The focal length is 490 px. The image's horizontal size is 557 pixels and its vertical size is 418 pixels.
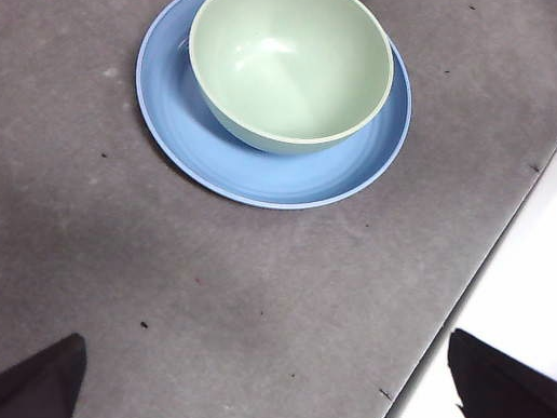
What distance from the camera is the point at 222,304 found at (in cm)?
31.5

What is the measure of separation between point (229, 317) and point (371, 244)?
11.3 centimetres

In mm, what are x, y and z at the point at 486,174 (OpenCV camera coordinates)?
(161, -27, 386)

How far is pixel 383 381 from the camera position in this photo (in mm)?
312

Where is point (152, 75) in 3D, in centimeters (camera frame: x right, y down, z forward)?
(-9.0, -9.6, 35.3)

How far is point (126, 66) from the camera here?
0.374 metres

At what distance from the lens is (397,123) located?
365mm

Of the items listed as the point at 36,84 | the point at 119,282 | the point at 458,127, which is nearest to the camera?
the point at 119,282

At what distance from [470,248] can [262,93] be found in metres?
0.192

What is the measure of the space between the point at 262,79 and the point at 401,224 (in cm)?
15.2

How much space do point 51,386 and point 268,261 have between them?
23.3cm

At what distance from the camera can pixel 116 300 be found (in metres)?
0.306

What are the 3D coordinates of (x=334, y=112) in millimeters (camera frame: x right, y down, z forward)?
(42, -73, 377)

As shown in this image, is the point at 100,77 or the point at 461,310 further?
the point at 100,77

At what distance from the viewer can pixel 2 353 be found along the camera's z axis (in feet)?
0.933

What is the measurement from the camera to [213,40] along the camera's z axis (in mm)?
347

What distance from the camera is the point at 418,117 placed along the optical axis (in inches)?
15.67

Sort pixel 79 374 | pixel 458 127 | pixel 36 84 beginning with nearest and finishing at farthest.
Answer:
pixel 79 374, pixel 36 84, pixel 458 127

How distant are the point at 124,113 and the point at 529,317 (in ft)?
1.057

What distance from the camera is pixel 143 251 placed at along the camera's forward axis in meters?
0.321

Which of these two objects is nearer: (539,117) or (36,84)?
(36,84)

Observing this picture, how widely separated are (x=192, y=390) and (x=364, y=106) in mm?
217

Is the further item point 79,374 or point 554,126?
point 554,126
